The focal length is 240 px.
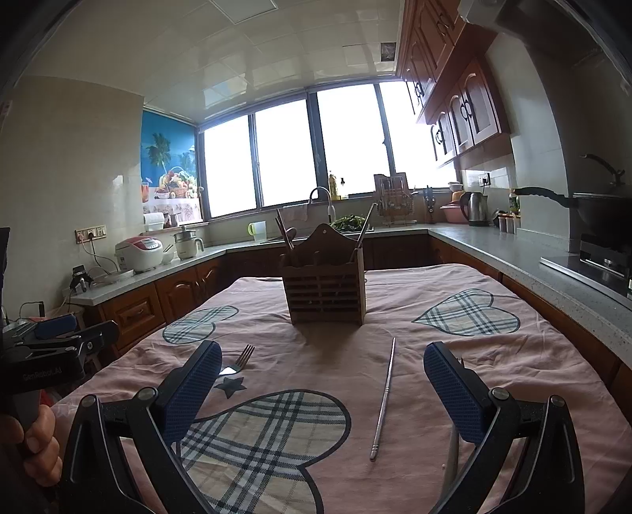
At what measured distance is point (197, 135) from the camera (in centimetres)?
222.4

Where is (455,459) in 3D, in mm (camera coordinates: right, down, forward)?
(114, 159, 136)

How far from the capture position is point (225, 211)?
2.464m

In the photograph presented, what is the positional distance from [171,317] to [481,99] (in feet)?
6.455

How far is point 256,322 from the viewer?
48.3 cm

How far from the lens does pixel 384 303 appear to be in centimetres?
50.1

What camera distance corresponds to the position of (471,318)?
0.361 metres

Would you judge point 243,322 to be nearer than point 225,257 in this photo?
Yes

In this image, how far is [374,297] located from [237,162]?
2.366 m

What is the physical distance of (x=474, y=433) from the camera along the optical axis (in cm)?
5.6

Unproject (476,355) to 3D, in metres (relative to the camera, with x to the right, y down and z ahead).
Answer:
(0.211, 0.114, 0.268)

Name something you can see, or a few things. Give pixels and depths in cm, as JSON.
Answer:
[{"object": "wooden utensil holder", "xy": [326, 295], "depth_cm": 44.0}, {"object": "metal chopstick", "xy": [384, 400], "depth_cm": 23.3}]

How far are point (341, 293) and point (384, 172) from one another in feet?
6.395

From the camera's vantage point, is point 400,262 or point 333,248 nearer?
point 333,248

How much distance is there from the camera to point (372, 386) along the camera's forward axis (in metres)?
0.262

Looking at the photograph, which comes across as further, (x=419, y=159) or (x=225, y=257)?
(x=419, y=159)

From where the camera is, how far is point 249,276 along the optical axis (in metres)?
1.725

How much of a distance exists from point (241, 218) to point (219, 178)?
61.3cm
